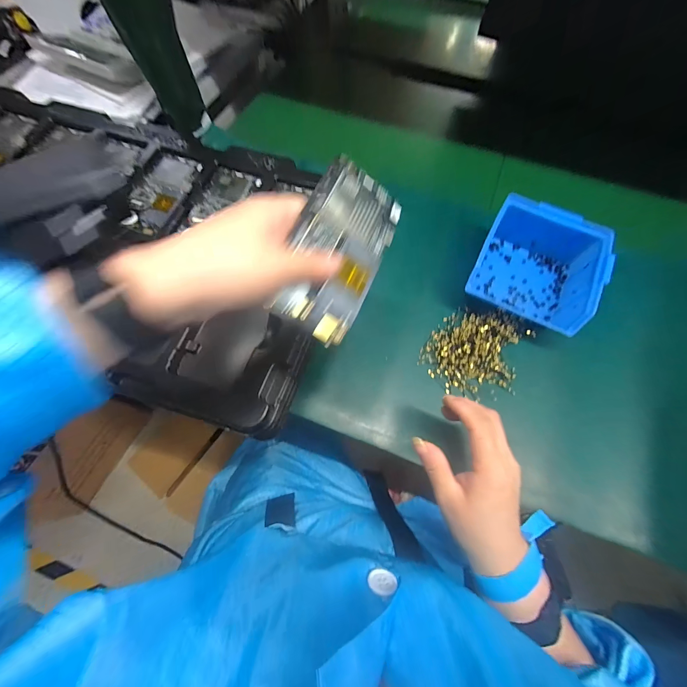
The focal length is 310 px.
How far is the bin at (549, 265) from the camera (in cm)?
36.4
